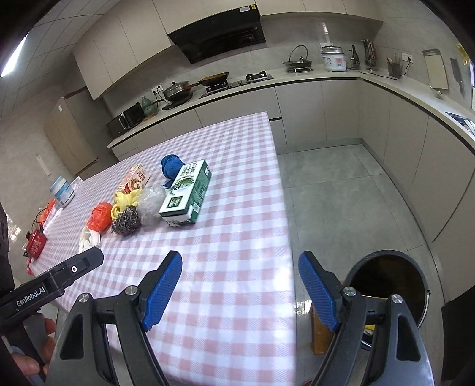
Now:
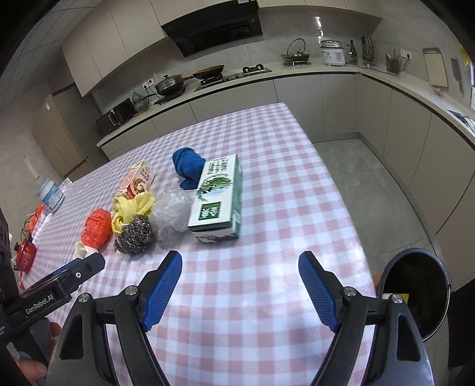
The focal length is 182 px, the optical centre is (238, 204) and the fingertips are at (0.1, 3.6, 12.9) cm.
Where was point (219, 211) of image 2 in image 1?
[180, 202]
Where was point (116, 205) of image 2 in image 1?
[115, 198]
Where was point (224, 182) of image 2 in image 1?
[189, 181]
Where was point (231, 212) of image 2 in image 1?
[188, 203]
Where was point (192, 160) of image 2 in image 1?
[173, 165]
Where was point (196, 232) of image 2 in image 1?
[165, 217]
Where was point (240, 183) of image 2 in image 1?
[205, 182]
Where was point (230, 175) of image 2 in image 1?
[194, 177]
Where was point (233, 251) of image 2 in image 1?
[189, 233]
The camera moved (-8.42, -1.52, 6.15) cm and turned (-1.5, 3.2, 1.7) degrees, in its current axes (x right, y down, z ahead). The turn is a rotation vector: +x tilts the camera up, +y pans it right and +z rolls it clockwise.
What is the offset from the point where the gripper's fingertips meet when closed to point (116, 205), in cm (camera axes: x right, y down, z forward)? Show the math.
Same point in image 1: (115, 198)
Lens distortion: too large to triangulate
Depth ≈ 26.2 cm
Right of the camera ≈ -21.1 cm
Down from the camera ≈ 0.0 cm
Offset = (right, down, depth) − fingertips = (-21.1, 0.0, 26.2) − (0.1, 3.6, 12.9) = (-21.2, -3.6, 13.3) cm
Is that point where the fingertips would close? no
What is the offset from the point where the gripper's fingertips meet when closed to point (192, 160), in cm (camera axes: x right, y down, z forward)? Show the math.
Same point in image 1: (173, 165)
Lens distortion: too large to triangulate
Depth ≈ 29.3 cm
Right of the camera ≈ -7.7 cm
Down from the camera ≈ -7.5 cm
Offset = (right, down, depth) − fingertips = (-7.7, -7.5, 29.3) − (0.1, 3.6, 12.9) = (-7.8, -11.1, 16.4) cm
Is that point where the fingertips would close? no
